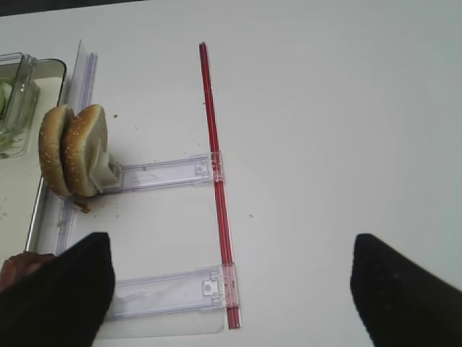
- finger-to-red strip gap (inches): 10.3
